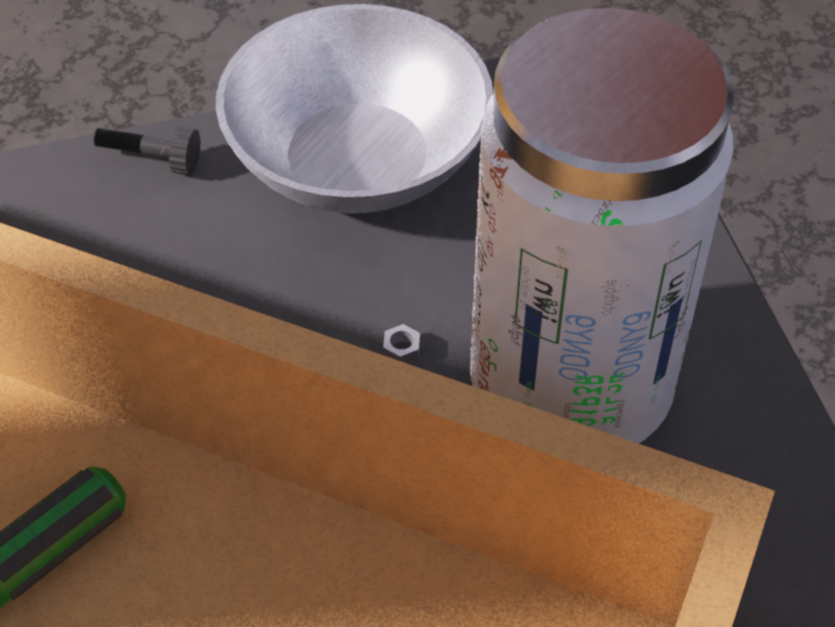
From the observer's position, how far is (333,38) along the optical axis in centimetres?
60.6

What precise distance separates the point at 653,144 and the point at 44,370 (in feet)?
0.775

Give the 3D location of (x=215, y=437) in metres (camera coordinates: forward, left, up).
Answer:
(0.495, 0.069, -0.042)

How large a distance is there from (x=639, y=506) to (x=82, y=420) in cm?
20.7

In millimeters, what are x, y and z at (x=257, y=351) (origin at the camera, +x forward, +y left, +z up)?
(442, 49, -12)

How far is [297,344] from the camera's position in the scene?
1.456 feet

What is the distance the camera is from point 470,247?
0.567 meters

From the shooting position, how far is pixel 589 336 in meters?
0.445

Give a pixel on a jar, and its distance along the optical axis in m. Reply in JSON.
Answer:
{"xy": [597, 215], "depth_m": 0.405}

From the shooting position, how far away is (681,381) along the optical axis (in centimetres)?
52.7

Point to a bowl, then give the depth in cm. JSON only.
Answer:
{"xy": [354, 106], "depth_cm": 61.1}

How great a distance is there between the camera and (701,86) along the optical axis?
1.347 ft

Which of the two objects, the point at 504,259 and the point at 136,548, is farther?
the point at 136,548

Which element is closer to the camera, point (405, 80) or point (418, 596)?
point (418, 596)

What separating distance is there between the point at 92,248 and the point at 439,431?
199 mm

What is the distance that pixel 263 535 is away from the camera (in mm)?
485

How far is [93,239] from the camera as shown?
0.570 meters

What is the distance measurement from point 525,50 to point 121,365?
0.173m

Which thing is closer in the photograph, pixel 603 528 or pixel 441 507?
pixel 603 528
